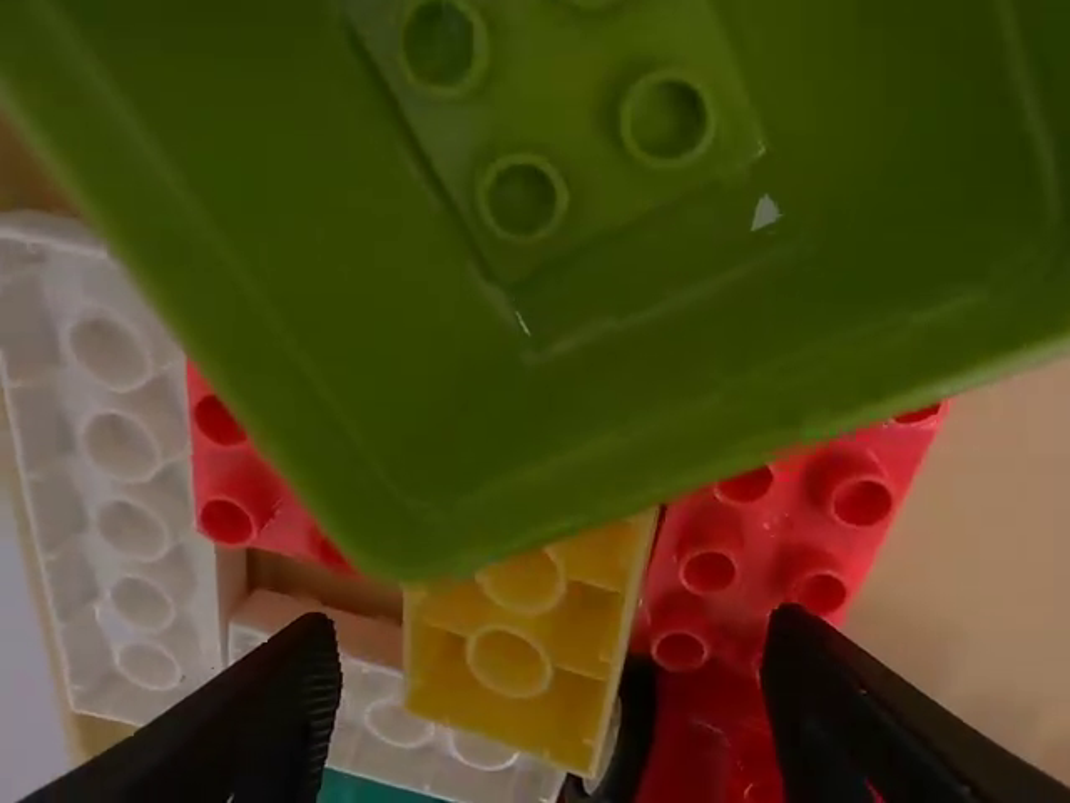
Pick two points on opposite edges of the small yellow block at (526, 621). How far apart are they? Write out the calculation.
Real span ~ 3.1 cm
Edges: (405, 596), (625, 643)
Span in pixels = sqrt((625 - 405)**2 + (643 - 596)**2) = 225 px
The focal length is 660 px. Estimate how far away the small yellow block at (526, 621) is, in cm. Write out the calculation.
Depth = focal length * real span / span in pixels = 660 * 3.1 / 225 = 9.1 cm
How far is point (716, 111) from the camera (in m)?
0.065
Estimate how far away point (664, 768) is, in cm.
10.2
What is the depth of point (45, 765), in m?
0.165
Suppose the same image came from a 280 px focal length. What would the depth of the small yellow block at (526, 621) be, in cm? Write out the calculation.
Depth = focal length * real span / span in pixels = 280 * 3.1 / 225 = 3.9 cm
